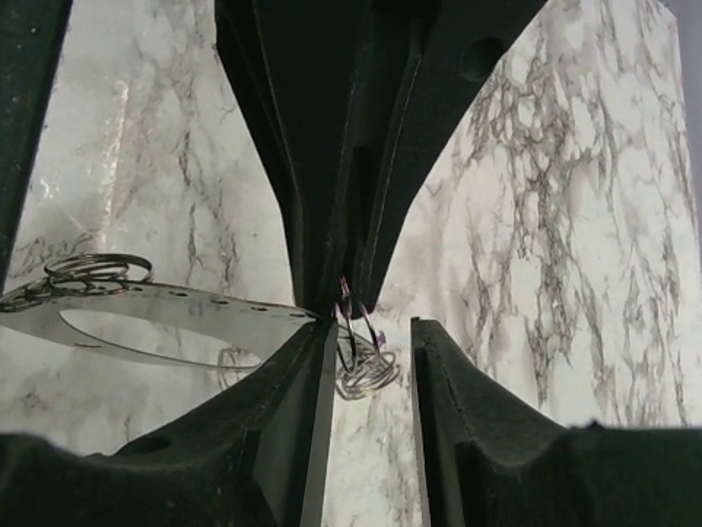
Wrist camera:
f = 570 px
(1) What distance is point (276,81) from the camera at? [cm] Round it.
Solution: 10
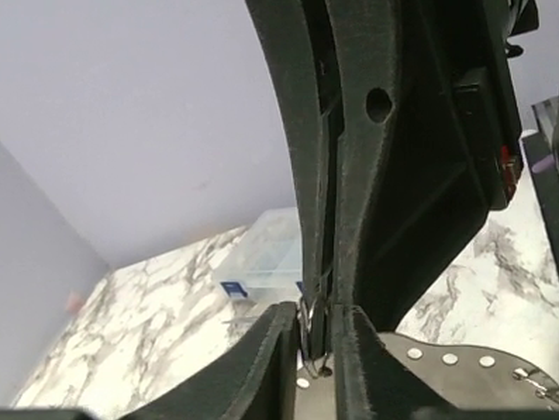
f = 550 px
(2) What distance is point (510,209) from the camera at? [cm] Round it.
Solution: 55
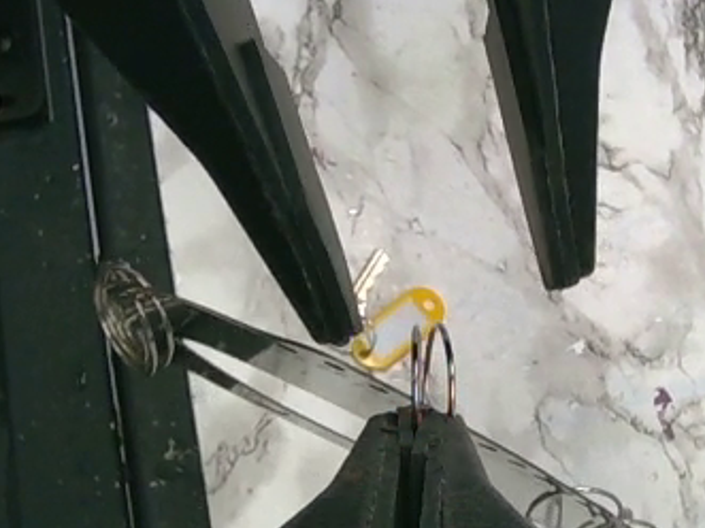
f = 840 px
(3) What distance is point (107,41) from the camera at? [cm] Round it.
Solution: 10
